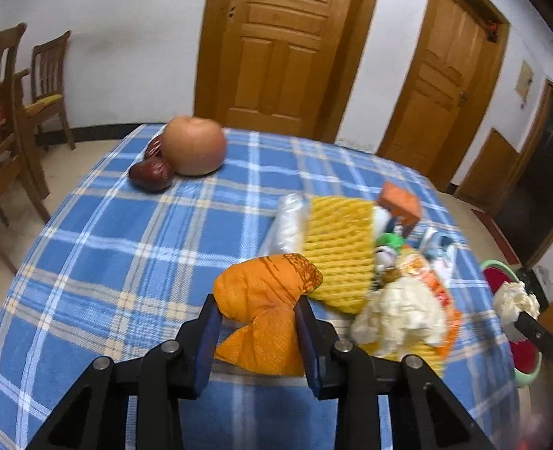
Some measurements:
From where the picture was taken, the surface at (290,264) is about 0.119m away.
The camera depth at the surface at (211,59) is 1.233m.
The estimated depth of the surface at (247,41) from the camera is 1.252m.
distance from the surface at (95,354) to the surface at (247,41) is roughly 1.752m
The surface at (95,354) has a depth from the camera of 0.102m.
The direct distance between the surface at (311,412) and the surface at (290,264) works out to 0.094m.
The depth of the surface at (311,412) is 0.111m.
The estimated distance from the surface at (217,271) to the surface at (211,59) is 1.575m.
